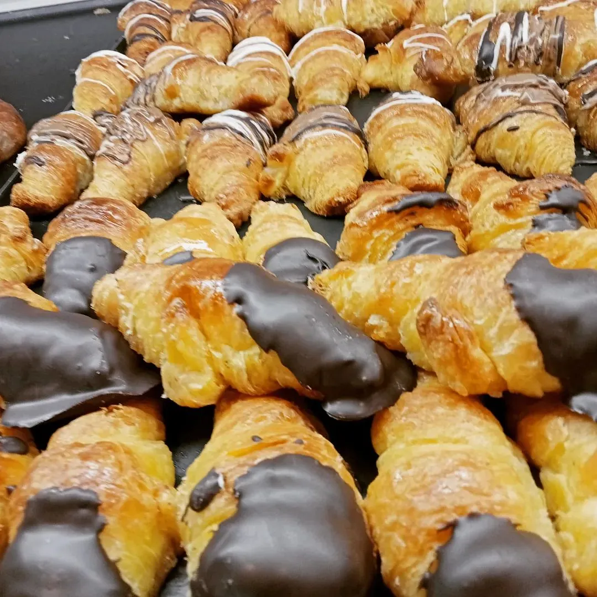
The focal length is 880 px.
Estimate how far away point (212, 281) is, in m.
0.34
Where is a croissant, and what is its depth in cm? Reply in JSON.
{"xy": [245, 335], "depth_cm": 33.4}
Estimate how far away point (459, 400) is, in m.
0.33
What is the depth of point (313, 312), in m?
0.33
